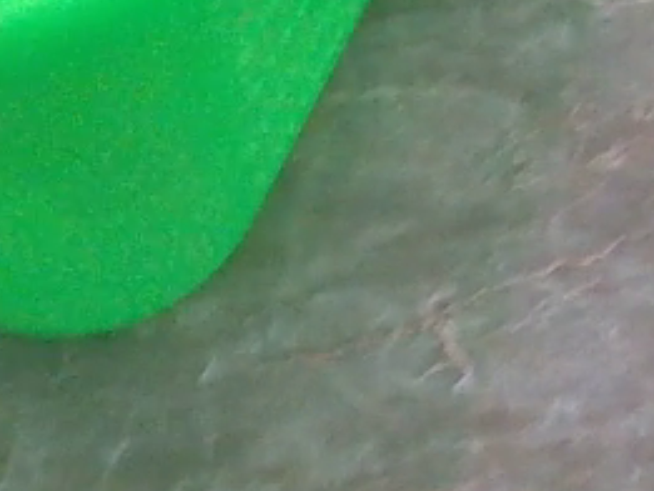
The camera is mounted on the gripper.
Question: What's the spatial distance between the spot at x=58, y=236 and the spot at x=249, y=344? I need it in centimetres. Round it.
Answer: 5

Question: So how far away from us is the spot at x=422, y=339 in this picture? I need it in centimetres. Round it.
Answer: 18

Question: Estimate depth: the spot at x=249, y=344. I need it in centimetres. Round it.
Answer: 19

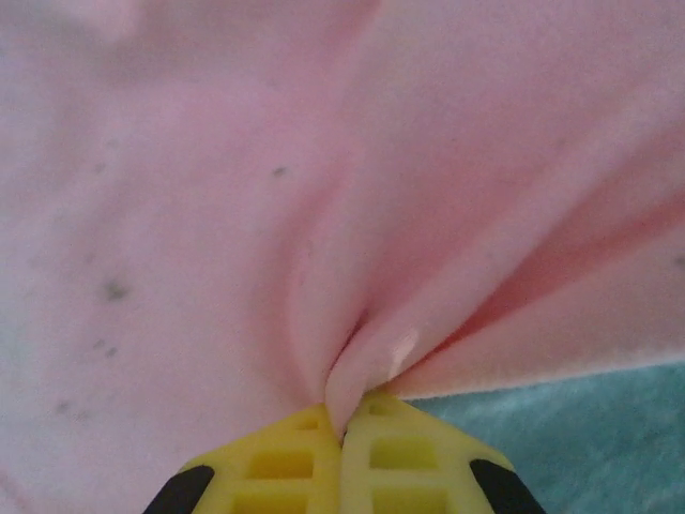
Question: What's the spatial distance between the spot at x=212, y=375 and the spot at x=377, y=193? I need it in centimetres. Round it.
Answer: 6

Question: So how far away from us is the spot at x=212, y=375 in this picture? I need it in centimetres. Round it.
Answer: 11

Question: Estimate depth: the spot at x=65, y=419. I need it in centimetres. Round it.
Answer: 12

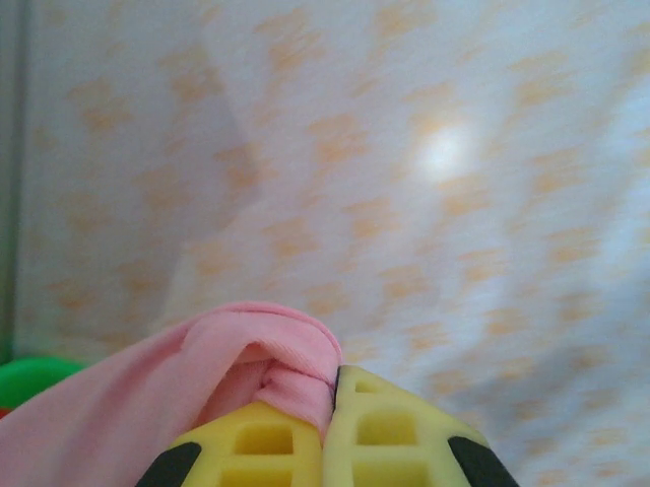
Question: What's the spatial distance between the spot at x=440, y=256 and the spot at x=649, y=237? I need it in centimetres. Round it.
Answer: 23

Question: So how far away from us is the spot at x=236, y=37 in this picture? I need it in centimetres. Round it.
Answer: 34

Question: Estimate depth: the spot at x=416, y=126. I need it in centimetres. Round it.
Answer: 38

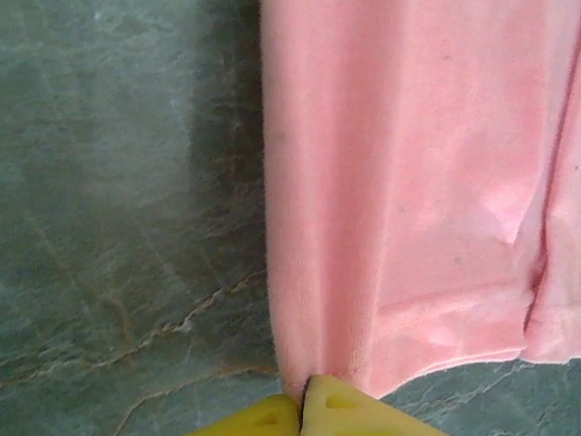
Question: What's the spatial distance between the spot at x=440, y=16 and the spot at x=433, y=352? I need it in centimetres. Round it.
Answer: 9

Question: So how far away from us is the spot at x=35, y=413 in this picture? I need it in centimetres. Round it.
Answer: 9

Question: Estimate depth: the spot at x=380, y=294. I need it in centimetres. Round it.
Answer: 13

